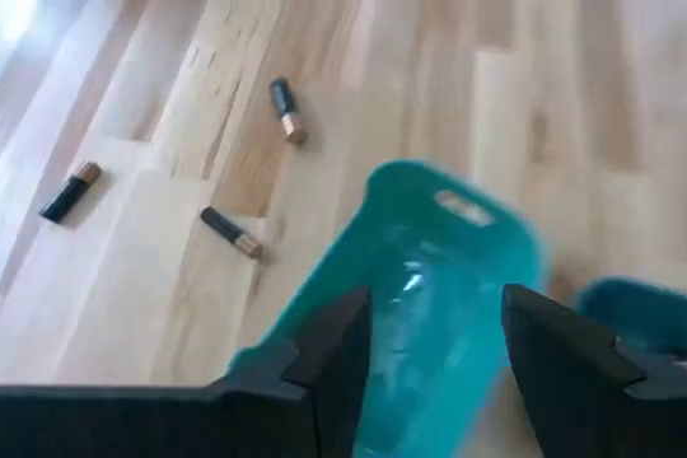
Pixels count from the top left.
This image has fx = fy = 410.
* **depth of the teal tray at column 433, row 246:** 267 mm
